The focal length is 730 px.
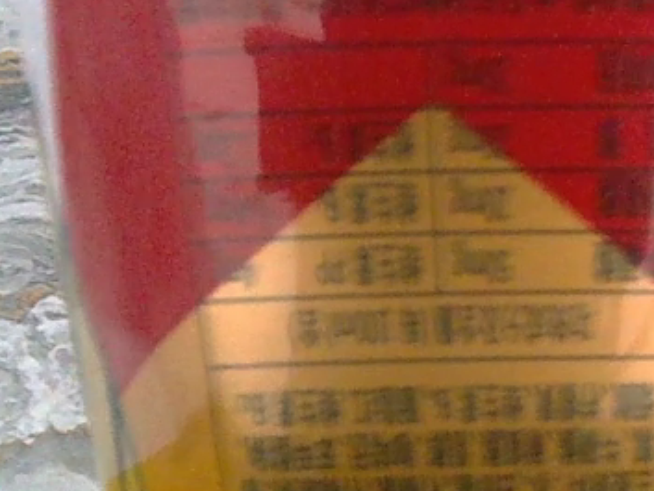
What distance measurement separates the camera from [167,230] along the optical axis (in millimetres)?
56

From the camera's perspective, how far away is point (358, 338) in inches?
2.14

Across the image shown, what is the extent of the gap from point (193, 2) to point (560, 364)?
0.122 feet

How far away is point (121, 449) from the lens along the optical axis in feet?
0.206

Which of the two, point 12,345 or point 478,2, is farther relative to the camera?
point 12,345

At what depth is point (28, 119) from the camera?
114 millimetres

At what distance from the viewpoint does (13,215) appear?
116 millimetres

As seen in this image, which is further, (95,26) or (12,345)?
(12,345)

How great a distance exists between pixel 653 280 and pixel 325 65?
29 mm

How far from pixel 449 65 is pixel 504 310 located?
0.71 inches

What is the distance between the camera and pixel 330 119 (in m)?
0.053

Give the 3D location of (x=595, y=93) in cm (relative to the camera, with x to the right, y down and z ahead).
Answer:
(1.9, -1.1, 5.0)

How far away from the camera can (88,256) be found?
0.199ft

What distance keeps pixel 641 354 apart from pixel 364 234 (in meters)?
0.023

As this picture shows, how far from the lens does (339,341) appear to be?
0.179 ft

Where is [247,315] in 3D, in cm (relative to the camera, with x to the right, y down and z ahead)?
(-0.6, 0.5, 5.6)

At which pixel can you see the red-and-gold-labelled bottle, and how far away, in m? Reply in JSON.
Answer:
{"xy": [432, 241], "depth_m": 0.053}

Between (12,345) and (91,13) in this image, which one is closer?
(91,13)
